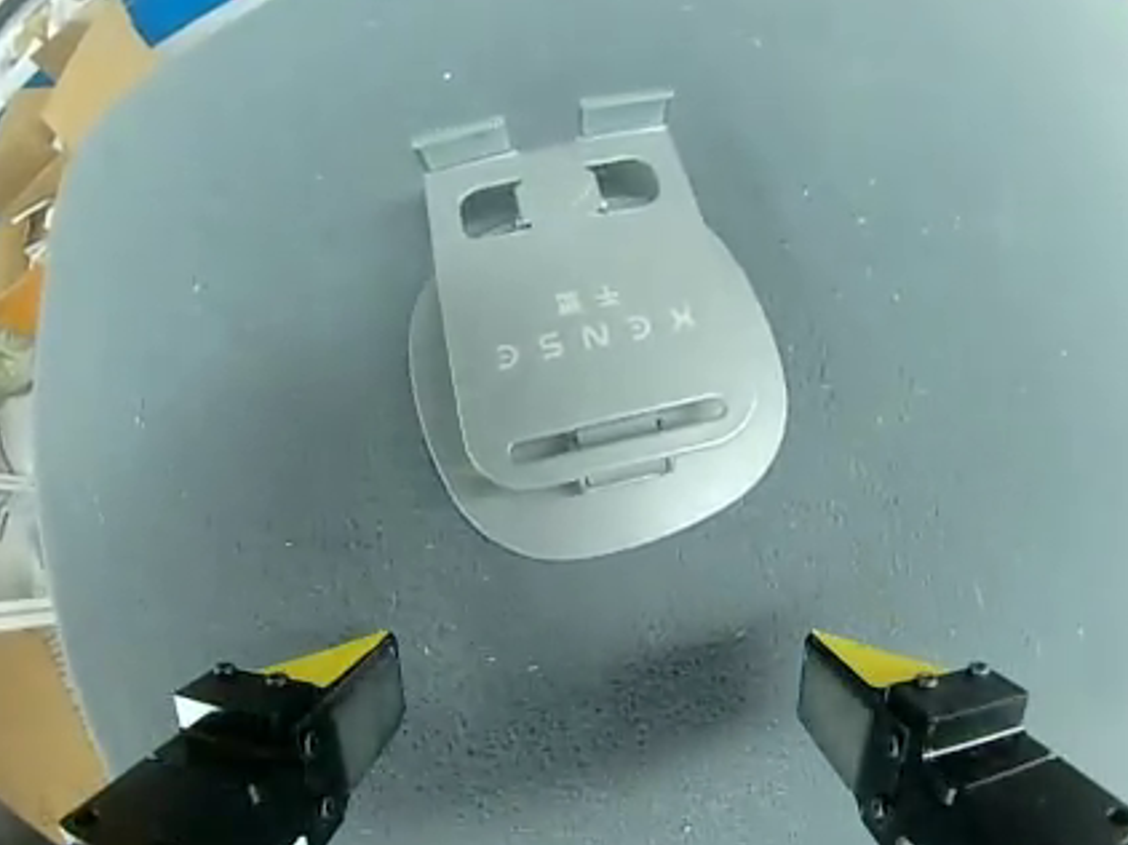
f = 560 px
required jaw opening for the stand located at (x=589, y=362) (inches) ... 3.4
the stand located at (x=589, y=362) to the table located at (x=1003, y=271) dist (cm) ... 13.8
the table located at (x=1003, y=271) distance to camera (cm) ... 13.8
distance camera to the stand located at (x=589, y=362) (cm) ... 11.0
